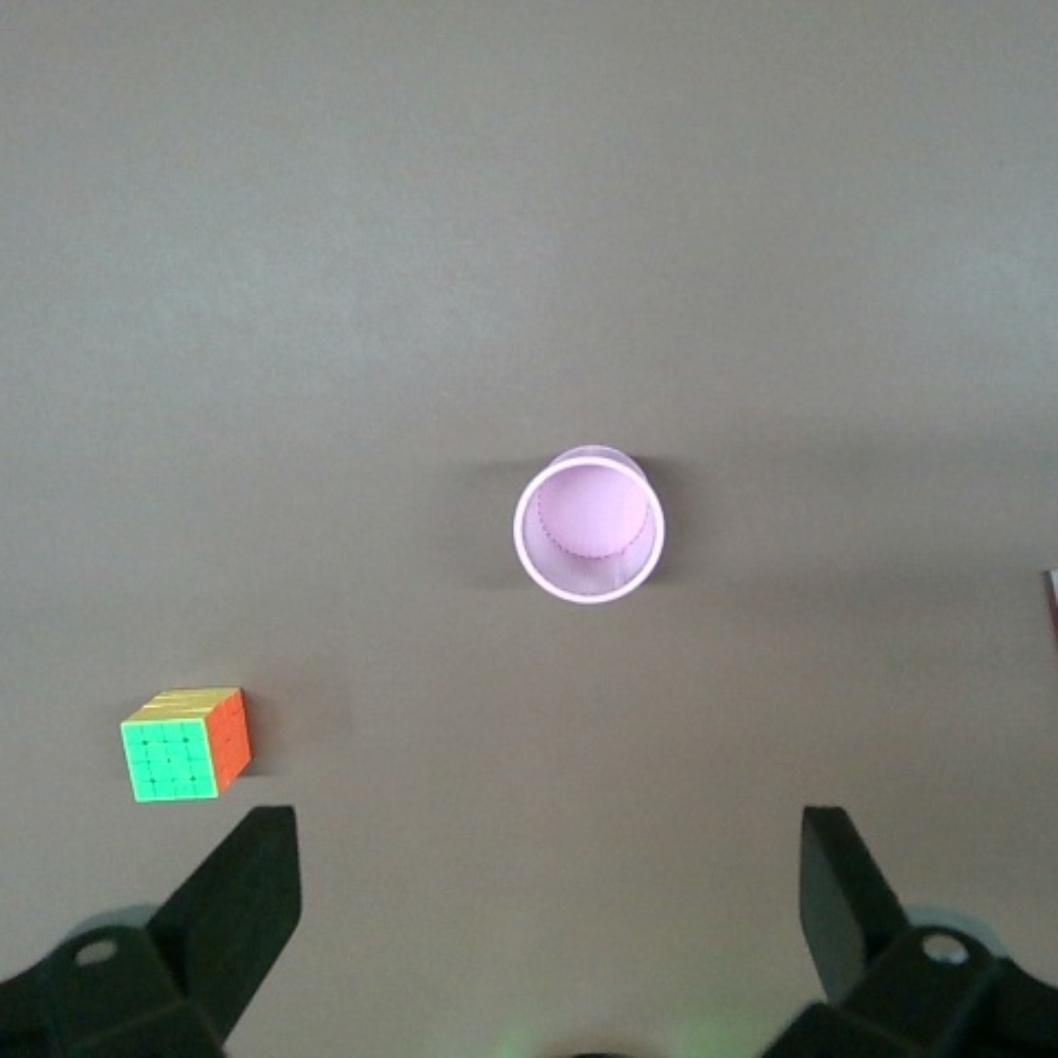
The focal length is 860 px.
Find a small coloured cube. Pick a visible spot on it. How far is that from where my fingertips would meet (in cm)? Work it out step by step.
Where the fingertips would meet: pixel (550, 861), depth ≈ 16.4 cm
Small coloured cube: pixel (188, 739), depth ≈ 58.5 cm
Ahead = object depth - fingertip depth = 58.5 - 16.4 = 42.1 cm
Right of the fingertips ≈ -27.6 cm
Down from the fingertips ≈ 7.6 cm
Straight-line distance = sqrt(ahead^2 + right^2 + down^2) = sqrt(42.1^2 + (-27.6)^2 + 7.6^2) = 50.9 cm
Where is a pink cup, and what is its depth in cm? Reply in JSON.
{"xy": [589, 523], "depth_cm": 60.1}
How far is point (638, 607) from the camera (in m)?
0.623
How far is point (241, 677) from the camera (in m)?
0.638
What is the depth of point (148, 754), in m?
0.588
